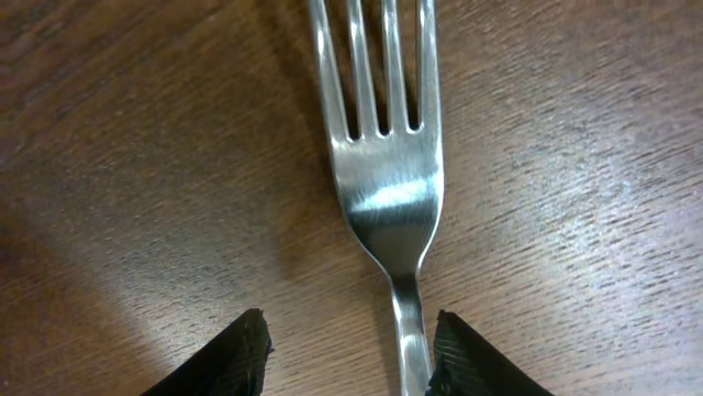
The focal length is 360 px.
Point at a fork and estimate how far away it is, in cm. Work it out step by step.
Pixel: (387, 165)
Edge pixels: (339, 199), (443, 192)
Span in the image = √((443 - 339)² + (199 - 192)²) = 104 px
True span ≈ 2.5 cm
Depth = focal length × true span / span in the image = 360 × 2.5 / 104 = 8.7 cm
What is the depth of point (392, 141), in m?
0.080
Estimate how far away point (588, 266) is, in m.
0.094
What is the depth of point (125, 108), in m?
0.081
